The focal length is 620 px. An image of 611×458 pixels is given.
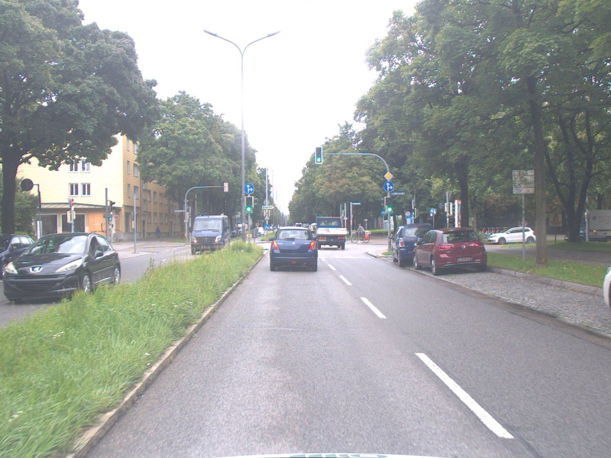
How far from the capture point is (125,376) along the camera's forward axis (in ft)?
18.1

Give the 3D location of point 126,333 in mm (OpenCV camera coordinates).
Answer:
(-1964, 1094, 6768)

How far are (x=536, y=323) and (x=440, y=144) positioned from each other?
16.0 m

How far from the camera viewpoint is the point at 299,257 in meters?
20.7

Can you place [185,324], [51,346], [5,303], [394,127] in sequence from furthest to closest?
[394,127] → [5,303] → [185,324] → [51,346]

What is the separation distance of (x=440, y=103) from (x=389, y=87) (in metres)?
2.14

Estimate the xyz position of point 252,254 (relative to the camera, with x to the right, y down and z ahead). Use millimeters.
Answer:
(-2172, 995, 25232)

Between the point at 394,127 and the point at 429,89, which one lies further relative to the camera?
the point at 429,89

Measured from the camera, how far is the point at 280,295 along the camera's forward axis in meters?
13.8

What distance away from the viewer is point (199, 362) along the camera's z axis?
6955 mm

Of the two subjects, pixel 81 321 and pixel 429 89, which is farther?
pixel 429 89

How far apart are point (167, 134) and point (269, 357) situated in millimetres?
62931

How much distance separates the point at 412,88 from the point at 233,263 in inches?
513

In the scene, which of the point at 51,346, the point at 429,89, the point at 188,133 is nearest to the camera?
the point at 51,346

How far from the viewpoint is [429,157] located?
87.3 feet

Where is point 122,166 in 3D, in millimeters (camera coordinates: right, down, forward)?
(-21295, -6925, 71830)

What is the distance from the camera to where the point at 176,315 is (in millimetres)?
8051

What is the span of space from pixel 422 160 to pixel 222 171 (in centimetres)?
4575

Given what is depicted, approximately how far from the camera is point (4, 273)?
2100 cm

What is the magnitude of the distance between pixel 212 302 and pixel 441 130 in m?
14.5

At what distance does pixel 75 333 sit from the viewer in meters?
6.40

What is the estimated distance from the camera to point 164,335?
7255 mm

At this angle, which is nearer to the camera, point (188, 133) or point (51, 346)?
point (51, 346)
